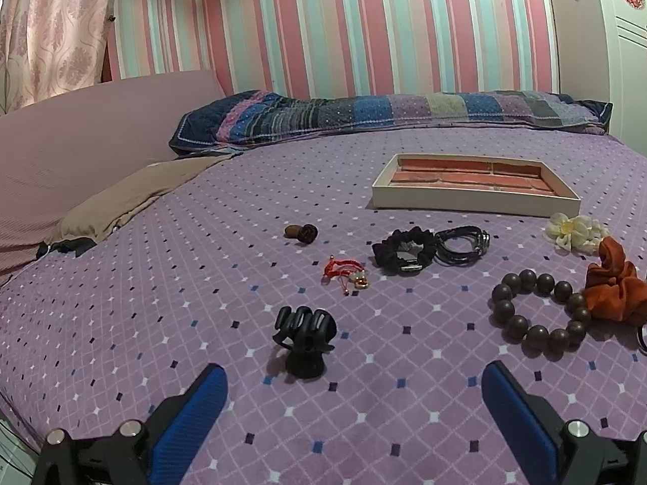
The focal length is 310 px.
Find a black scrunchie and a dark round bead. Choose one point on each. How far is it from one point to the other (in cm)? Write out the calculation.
Black scrunchie: at (386, 259), depth: about 32.5 cm
Dark round bead: at (546, 281), depth: about 25.5 cm
Offset in the image plane: about 15.0 cm
Depth offset = 32.5 - 25.5 = 7.0 cm
Distance = sqrt(offset in the image plane^2 + depth offset^2) = sqrt(15.0^2 + 7.0^2) = 16.6 cm
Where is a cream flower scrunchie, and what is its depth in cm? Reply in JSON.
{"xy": [582, 234], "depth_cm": 29.4}
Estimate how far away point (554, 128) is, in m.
1.104
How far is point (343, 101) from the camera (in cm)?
136.5
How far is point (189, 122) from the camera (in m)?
1.325
